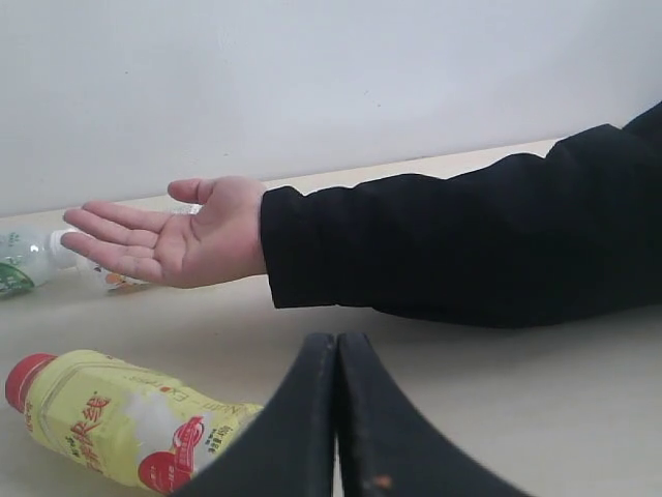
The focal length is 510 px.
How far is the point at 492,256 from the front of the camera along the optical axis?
0.31 meters

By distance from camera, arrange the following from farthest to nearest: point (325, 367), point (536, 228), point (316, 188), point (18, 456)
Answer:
point (316, 188)
point (18, 456)
point (536, 228)
point (325, 367)

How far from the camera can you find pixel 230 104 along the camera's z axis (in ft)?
2.13

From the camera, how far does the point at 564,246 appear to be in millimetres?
304

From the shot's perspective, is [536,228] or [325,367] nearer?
[325,367]

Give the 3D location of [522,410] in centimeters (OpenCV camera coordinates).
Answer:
(12.3, 11.6, 32.8)

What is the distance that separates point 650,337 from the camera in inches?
14.51

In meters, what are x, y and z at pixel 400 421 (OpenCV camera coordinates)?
(0.011, 0.030, 0.080)

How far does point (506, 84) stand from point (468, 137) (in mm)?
80

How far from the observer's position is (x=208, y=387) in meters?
0.38

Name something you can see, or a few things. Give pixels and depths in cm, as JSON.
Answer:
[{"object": "yellow red-cap juice bottle", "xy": [114, 418], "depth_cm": 28.8}, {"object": "black-sleeved forearm", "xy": [464, 237], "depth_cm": 30.9}]

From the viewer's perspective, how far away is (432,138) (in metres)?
0.68

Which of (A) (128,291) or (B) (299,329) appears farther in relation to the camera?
(A) (128,291)

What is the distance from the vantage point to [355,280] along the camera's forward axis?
322 mm

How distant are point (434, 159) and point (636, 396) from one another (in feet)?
1.35

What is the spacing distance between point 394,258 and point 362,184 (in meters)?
0.06

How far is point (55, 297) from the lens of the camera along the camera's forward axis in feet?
1.70

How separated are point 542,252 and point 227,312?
27.3 cm
